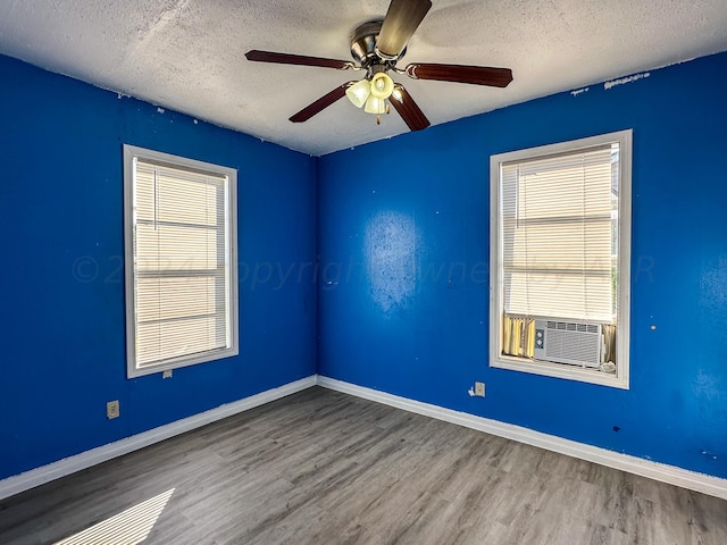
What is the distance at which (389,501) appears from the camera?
86.8 inches

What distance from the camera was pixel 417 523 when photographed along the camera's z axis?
79.4 inches

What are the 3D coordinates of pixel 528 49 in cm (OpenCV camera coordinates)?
(98, -132, 217)

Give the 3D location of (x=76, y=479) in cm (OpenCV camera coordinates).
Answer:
(-188, 136, 239)

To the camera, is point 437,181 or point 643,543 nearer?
point 643,543

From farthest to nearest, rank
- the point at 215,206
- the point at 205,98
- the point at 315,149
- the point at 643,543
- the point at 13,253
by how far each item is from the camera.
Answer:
the point at 315,149 > the point at 215,206 > the point at 205,98 > the point at 13,253 > the point at 643,543

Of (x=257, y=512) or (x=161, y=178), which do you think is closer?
(x=257, y=512)

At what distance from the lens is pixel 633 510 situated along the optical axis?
2.09 m

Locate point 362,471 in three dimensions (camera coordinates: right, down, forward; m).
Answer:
(0.00, 1.37, 2.52)

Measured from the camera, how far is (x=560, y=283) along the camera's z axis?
2803mm

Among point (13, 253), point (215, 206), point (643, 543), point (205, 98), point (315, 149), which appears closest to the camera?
point (643, 543)

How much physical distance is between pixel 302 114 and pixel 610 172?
2155 millimetres

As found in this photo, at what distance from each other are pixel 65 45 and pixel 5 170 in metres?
0.84

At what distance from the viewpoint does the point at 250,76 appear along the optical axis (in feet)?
8.09

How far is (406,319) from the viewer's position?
11.9 feet

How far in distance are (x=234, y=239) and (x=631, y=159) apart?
3214 mm

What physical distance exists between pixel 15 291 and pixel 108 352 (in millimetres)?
682

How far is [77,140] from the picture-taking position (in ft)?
8.24

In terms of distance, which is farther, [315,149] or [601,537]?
[315,149]

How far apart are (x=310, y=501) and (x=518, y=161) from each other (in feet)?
9.37

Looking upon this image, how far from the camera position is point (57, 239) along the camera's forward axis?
7.98ft

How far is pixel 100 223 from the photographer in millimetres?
2621

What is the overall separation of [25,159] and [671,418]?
444cm
